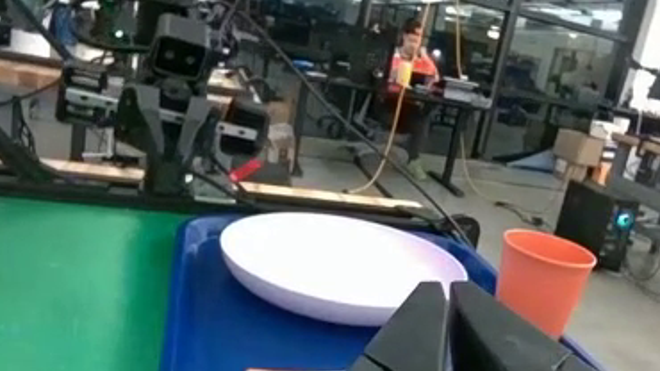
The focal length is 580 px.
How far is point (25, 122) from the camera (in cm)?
149.2
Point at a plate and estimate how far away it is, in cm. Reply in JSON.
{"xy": [338, 268], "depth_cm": 62.1}
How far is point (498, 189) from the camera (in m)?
4.452
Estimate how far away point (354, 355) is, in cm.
46.2
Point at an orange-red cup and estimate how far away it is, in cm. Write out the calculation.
Location: (546, 263)
Edge pixels: (501, 259), (579, 298)
Span in the image = sqrt((579 - 501)**2 + (298 - 259)**2) = 87 px
Physical span ~ 7.2 cm
Depth = focal length * physical span / span in the image = 580 * 7.2 / 87 = 48.0 cm
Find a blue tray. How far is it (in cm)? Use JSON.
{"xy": [231, 334], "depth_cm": 45.7}
